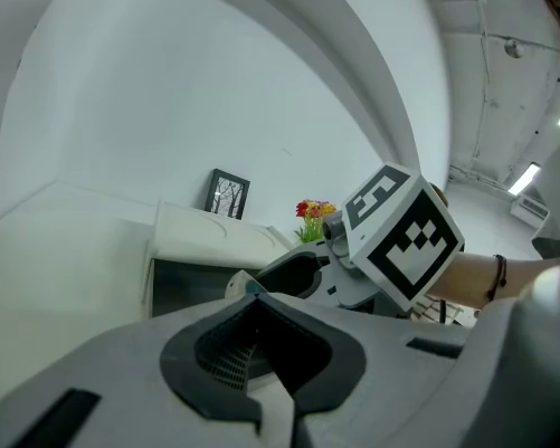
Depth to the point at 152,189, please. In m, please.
Depth: 0.338 m.
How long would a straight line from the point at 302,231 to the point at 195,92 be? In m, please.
Straight line: 0.432 m.
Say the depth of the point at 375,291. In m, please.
Roughly 0.111 m from the viewpoint.
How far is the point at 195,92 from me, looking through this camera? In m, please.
The camera is 0.300 m from the point at 195,92.
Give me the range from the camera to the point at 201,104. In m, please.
It's roughly 0.323 m from the lens.
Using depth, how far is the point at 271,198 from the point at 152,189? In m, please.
Best guess: 0.366 m.
